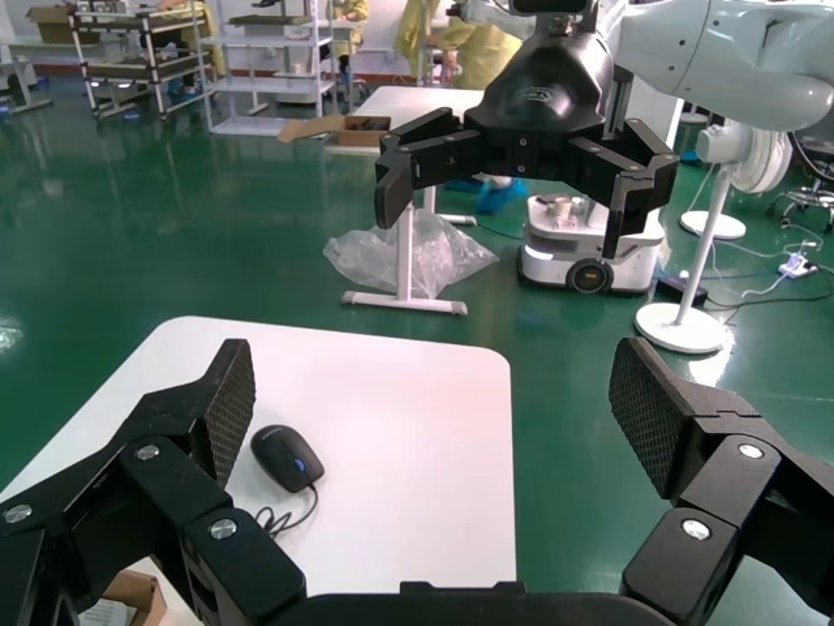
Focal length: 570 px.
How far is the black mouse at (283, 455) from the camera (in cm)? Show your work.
Actual span ~ 7.9 cm
Endpoints: (263, 428), (306, 484)
Span in the image = sqrt((306 - 263)**2 + (484 - 428)**2) = 71 px
Depth = focal length * actual span / span in the image = 570 * 7.9 / 71 = 63.4 cm
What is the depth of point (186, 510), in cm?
9.0
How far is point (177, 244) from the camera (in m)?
2.81
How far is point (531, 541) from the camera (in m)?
1.40
